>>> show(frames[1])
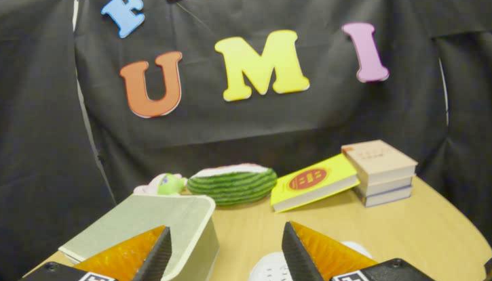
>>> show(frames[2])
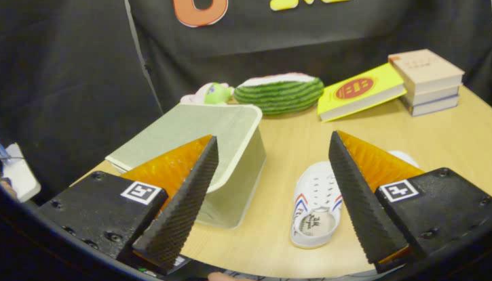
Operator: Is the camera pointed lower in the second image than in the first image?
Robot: Yes
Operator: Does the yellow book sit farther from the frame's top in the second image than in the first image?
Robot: No
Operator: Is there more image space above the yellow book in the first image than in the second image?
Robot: Yes
